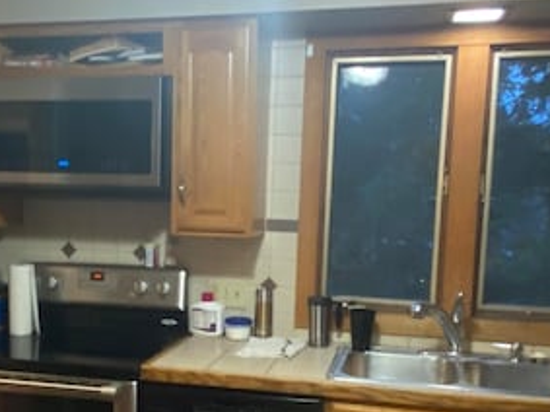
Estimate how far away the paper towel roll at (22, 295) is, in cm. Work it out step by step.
Edge pixels: (20, 263), (23, 337)
True span ≈ 29.2 cm
Apparent span = √((23 - 20)² + (337 - 263)²) = 74 px
Focal length ≈ 760 px
Distance from the camera = focal length × true span / apparent span = 760 × 29.2 / 74 = 299.9 cm
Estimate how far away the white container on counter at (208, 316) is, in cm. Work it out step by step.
Edge pixels: (206, 291), (206, 336)
True span ≈ 17.9 cm
Apparent span = 336 - 291 = 45 px
Distance from the camera = focal length × true span / apparent span = 760 × 17.9 / 45 = 302.3 cm
